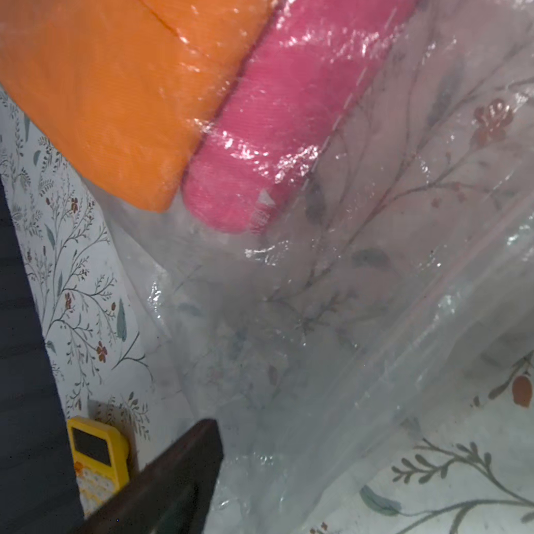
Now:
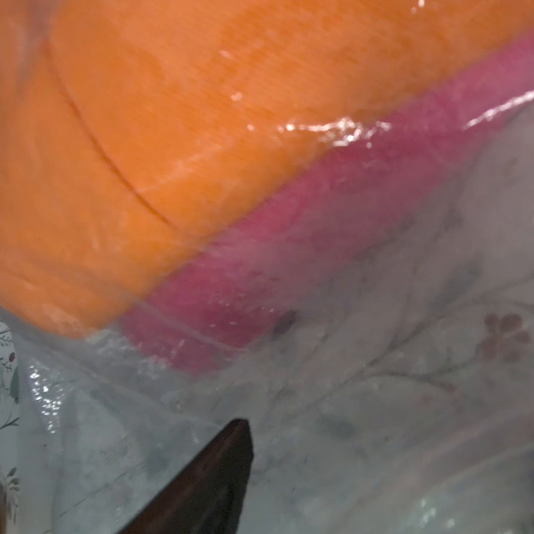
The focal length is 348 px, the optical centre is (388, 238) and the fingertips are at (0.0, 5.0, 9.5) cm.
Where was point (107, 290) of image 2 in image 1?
[174, 141]
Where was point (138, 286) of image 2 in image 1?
[194, 128]
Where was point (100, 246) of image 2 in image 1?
[163, 92]
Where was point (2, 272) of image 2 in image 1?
[100, 150]
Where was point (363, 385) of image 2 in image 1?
[386, 212]
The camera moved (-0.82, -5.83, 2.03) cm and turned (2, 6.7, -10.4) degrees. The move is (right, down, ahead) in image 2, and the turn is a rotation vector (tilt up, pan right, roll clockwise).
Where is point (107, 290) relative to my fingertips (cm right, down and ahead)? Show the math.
Same point in image 1: (174, 141)
Lens distortion: small
With the camera's turn undone = (174, 141) rotated by (-2, -6.7, 10.4) degrees = (139, 103)
Shift in y = 103 - 290 = -187 px
Pixels from centre = 103 - 238 = -135 px
Depth = (focal length · move down - pixels from centre · move ahead) / shift = (348 · (-5.83) - (-135) · 2.03) / (-187) = (-2028.84 - (-274.05)) / (-187) = -1754.79 / (-187) = 9.4 cm
Right of the camera = (x - centre x) · depth / focal length = (107 - 388) · 9.4 / 348 = -7.6 cm
Down from the camera = (y - centre y) · depth / focal length = (290 - 238) · 9.4 / 348 = 1.4 cm
From the fingertips = (right, down, depth) - fingertips = (-7.6, 1.4, 9.4) - (0.0, 5.0, 9.5) = (-7.6, -3.6, -0.1) cm
Would the fingertips close on that exact spot? no
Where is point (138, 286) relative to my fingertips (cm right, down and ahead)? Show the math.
Same point in image 1: (194, 128)
Lens distortion: small
With the camera's turn undone = (194, 128) rotated by (-2, -6.7, 10.4) degrees = (164, 95)
Shift in y = 95 - 286 = -191 px
Pixels from centre = 95 - 238 = -143 px
Depth = (focal length · move down - pixels from centre · move ahead) / shift = (348 · (-5.83) - (-143) · 2.03) / (-191) = (-2028.84 - (-290.29)) / (-191) = -1738.55 / (-191) = 9.1 cm
Right of the camera = (x - centre x) · depth / focal length = (138 - 388) · 9.1 / 348 = -6.5 cm
Down from the camera = (y - centre y) · depth / focal length = (286 - 238) · 9.1 / 348 = 1.3 cm
From the fingertips = (right, down, depth) - fingertips = (-6.5, 1.3, 9.1) - (0.0, 5.0, 9.5) = (-6.5, -3.7, -0.4) cm
Would the fingertips close on that exact spot? no
